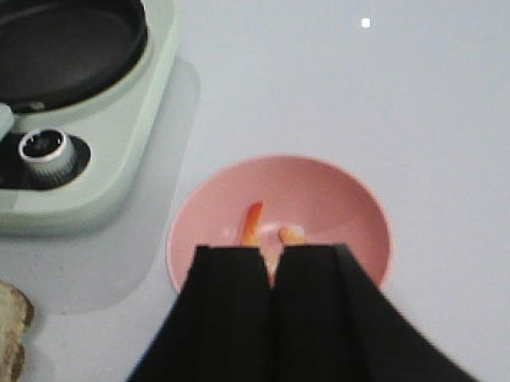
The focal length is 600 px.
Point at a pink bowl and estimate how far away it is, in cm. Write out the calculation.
Pixel: (306, 193)
Opposite edges: (173, 223), (386, 219)
Apparent size = √((386 − 173)² + (223 − 219)²) = 213 px
True size ≈ 13.3 cm
Depth = focal length × true size / apparent size = 600 × 13.3 / 213 = 37.5 cm
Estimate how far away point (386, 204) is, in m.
0.450
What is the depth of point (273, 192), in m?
0.419
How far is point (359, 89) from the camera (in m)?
0.539
